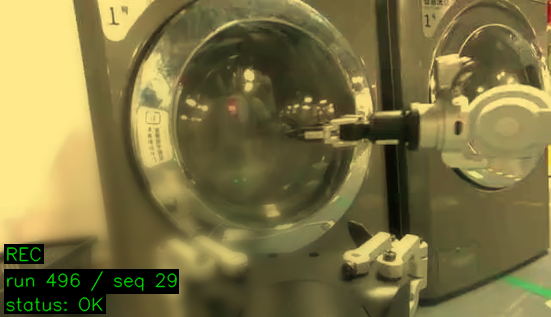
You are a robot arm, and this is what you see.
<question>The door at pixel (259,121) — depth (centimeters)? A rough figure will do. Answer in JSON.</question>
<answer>{"estimate_cm": 64}</answer>
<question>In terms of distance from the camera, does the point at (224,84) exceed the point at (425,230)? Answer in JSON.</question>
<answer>{"estimate": false}</answer>
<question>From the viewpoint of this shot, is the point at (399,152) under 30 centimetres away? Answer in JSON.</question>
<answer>{"estimate": false}</answer>
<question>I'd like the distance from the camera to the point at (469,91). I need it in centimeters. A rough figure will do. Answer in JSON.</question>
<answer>{"estimate_cm": 87}</answer>
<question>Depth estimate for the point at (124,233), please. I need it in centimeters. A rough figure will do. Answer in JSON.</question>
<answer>{"estimate_cm": 54}</answer>
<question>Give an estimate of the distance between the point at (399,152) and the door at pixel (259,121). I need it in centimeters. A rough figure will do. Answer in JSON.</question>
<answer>{"estimate_cm": 42}</answer>
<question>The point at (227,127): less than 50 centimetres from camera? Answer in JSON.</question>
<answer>{"estimate": false}</answer>
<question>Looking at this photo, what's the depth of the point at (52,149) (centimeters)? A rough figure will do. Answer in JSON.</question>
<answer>{"estimate_cm": 119}</answer>
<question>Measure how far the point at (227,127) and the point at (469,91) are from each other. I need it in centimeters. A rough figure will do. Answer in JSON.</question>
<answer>{"estimate_cm": 77}</answer>
